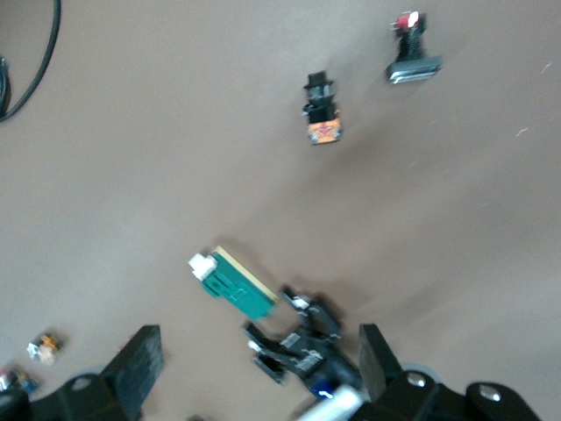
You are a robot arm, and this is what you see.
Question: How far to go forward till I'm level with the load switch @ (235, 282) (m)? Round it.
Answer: 0.30 m

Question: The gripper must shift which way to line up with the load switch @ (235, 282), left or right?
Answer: left

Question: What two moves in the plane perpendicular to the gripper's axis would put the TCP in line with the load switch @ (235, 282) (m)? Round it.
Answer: left by 0.05 m, down by 0.07 m

